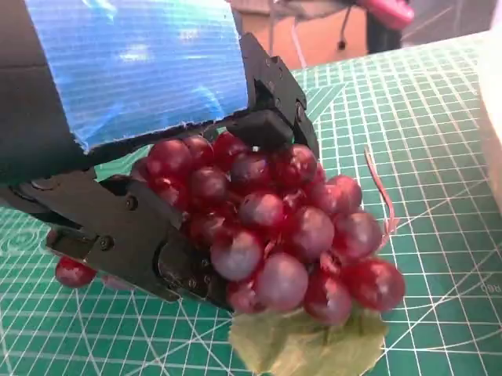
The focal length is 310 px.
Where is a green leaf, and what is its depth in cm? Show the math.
Position in the image: (302, 345)
Opposite edges: (229, 340), (383, 340)
Span in pixels = 383 - 229 = 154 px
True span ~ 6.3 cm
Distance from the camera = focal length * true span / span in pixels = 310 * 6.3 / 154 = 12.7 cm
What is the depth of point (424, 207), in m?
0.156
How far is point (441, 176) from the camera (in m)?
0.167
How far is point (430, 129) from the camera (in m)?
0.195
